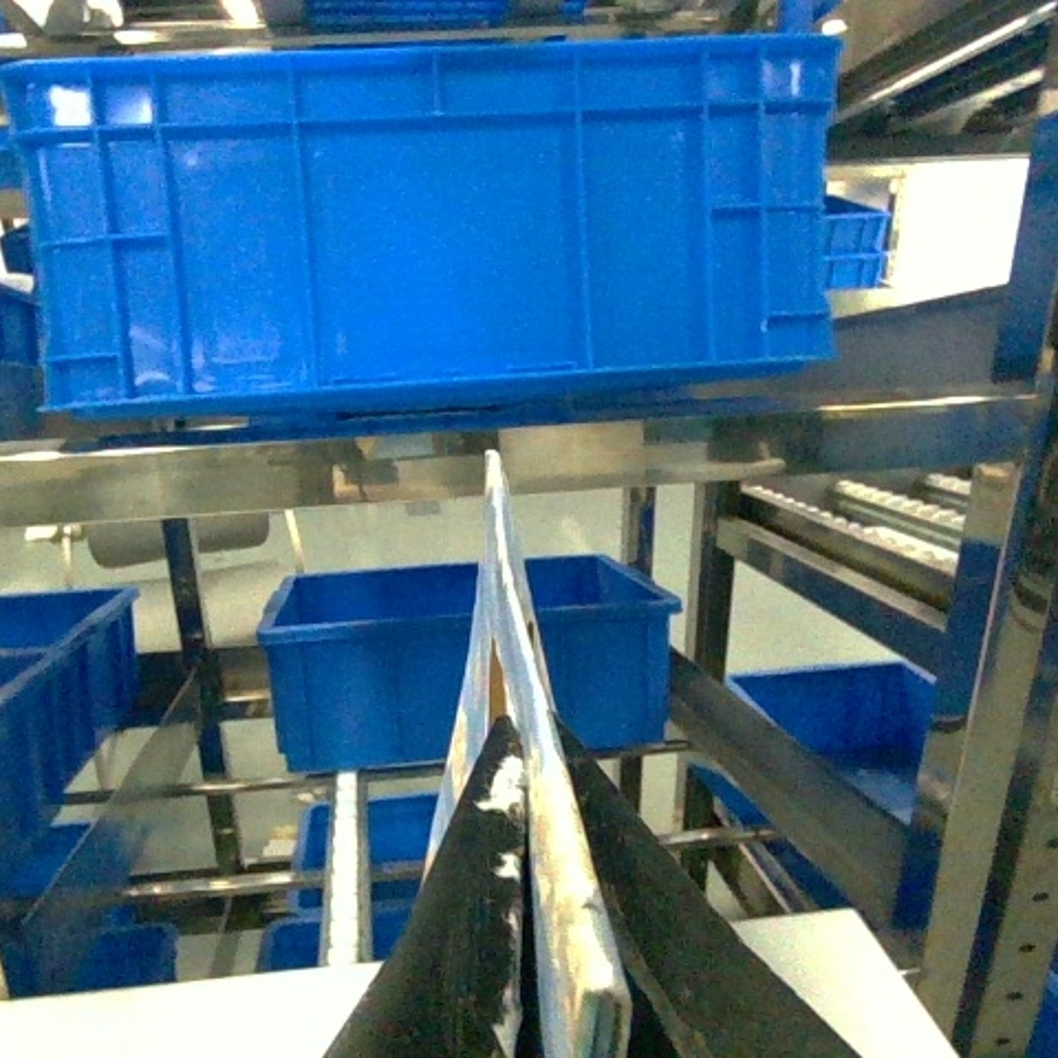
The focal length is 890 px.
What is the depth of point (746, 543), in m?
1.123
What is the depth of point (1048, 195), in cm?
45.4
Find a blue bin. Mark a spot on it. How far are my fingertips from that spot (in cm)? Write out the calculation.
Where the fingertips would meet: at (522, 750), depth: about 10.0 cm
Blue bin: at (470, 225), depth: about 42.6 cm
Forward = object depth - fingertip depth = 42.6 - 10.0 = 32.6 cm
Right of the fingertips: about 0.3 cm
Down from the fingertips: about -17.8 cm
Straight-line distance = sqrt(forward^2 + right^2 + down^2) = sqrt(32.6^2 + 0.3^2 + (-17.8)^2) = 37.1 cm
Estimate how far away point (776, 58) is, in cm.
42.7
